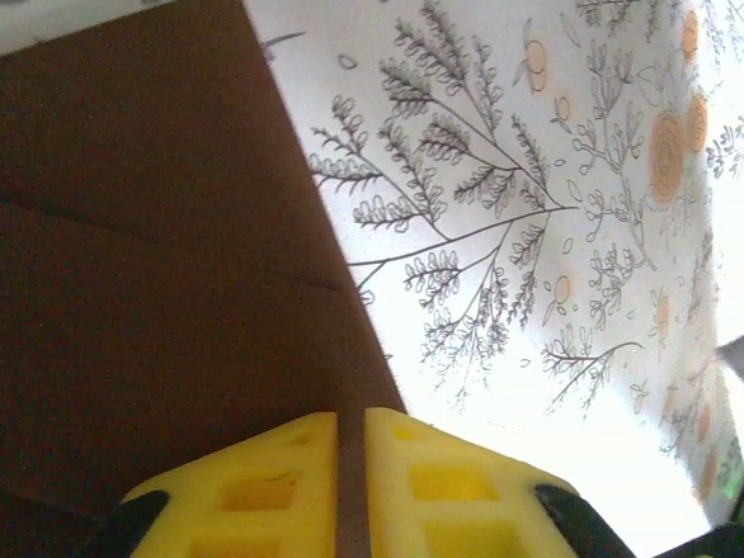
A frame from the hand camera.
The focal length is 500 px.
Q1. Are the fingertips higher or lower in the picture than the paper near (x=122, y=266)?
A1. lower

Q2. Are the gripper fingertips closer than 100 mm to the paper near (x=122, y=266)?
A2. yes

